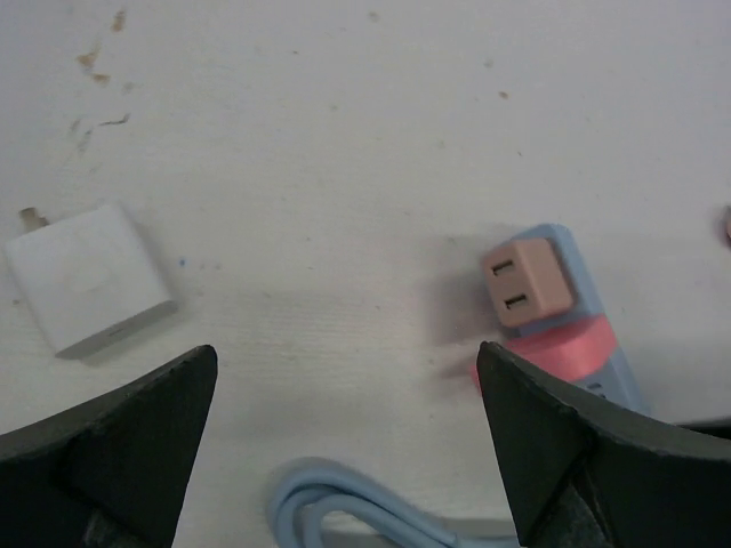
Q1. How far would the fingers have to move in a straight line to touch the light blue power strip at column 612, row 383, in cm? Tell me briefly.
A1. 15.4 cm from the fingertips.

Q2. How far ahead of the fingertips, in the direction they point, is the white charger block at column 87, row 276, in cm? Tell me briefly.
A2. 5.2 cm from the fingertips.

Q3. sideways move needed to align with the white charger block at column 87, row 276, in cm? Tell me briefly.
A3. Maybe 11.9 cm left.

